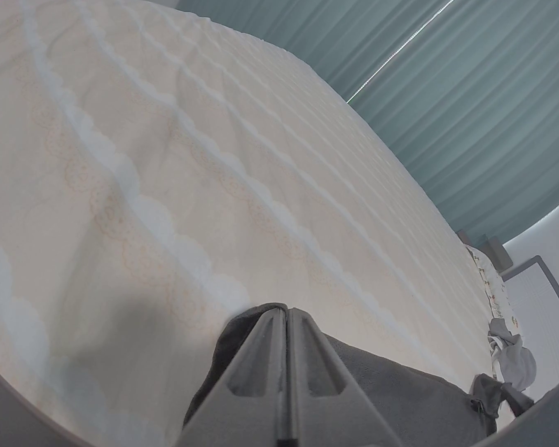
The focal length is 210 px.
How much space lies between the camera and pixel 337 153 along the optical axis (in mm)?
346

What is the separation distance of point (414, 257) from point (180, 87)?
1.327ft

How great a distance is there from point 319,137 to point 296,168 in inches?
5.63

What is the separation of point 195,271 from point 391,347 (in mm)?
182

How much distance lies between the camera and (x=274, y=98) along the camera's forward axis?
31.4 cm

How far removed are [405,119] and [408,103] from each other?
0.105 meters

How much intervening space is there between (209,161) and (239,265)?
0.081m

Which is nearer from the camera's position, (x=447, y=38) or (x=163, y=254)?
(x=163, y=254)

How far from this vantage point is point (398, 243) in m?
0.306

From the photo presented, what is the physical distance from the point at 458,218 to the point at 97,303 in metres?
1.855

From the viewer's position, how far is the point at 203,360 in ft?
0.280

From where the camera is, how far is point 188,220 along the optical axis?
0.117 metres

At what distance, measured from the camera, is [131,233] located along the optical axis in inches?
3.60

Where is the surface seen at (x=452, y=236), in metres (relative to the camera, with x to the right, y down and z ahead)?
(0.807, 0.079, 0.827)

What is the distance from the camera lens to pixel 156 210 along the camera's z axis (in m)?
0.106

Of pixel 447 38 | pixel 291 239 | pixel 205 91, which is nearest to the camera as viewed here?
pixel 291 239

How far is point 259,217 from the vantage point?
15.3 cm

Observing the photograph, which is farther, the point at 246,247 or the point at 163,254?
the point at 246,247

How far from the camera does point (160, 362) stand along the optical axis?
0.242ft

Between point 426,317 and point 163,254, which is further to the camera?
point 426,317

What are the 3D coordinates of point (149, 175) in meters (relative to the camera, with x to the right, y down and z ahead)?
(-0.076, -0.027, 0.112)

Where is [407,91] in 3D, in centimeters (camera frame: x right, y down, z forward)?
(76.4, -77.1, 100.7)

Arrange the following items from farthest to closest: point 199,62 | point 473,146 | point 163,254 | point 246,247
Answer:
point 473,146 → point 199,62 → point 246,247 → point 163,254
